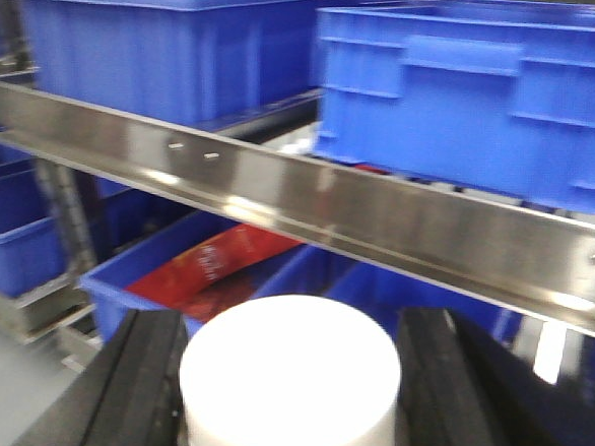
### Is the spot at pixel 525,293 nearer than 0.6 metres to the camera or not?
yes

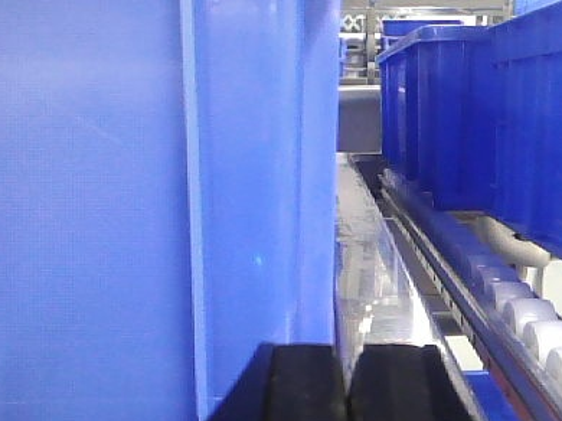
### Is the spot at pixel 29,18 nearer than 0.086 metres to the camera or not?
no

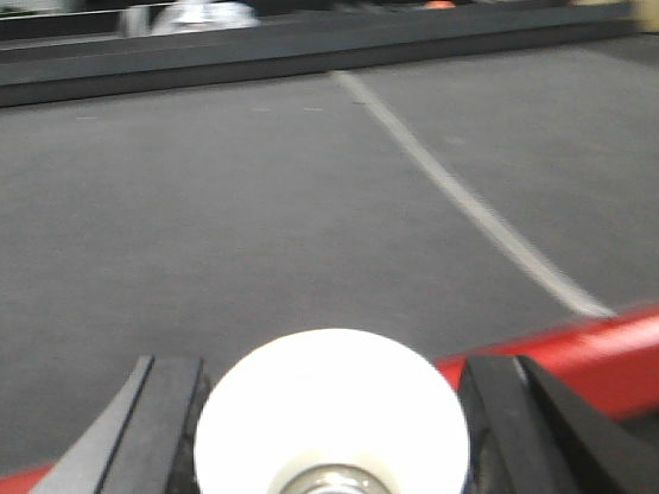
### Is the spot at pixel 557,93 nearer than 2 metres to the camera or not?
yes

